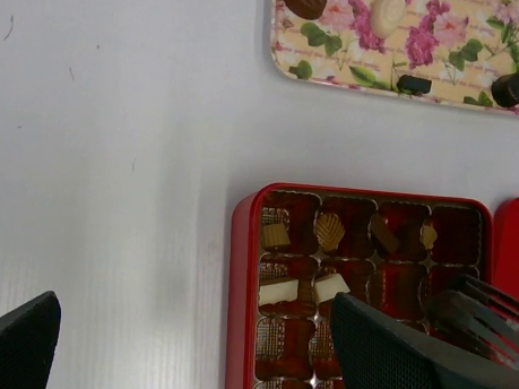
### Dragging the floral tray @ (468, 33) to the left in the image: away from the centre or toward the centre?
toward the centre

### Which way should the camera turn, left or right, for the floral tray @ (468, 33) to still be visible after whatever is at the centre of the current view has left the frame?
right

